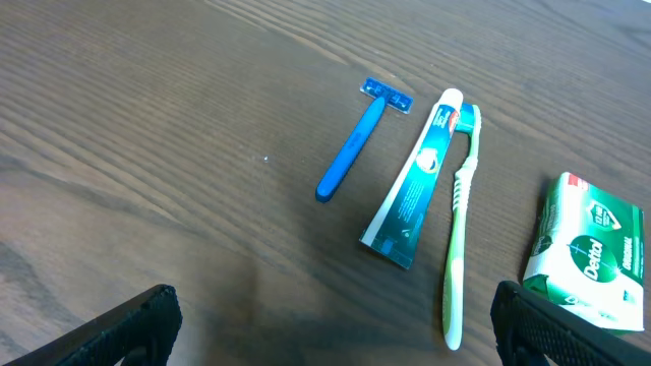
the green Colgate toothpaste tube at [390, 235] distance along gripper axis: 9.4 cm.
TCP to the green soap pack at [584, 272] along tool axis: 7.1 cm.
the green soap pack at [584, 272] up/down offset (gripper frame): 5.3 cm down.
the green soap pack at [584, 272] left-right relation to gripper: Right.
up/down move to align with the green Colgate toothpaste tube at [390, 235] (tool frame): 4.3 cm down.
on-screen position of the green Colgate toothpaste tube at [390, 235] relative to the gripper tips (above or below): Above.
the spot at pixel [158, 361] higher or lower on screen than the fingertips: Lower.
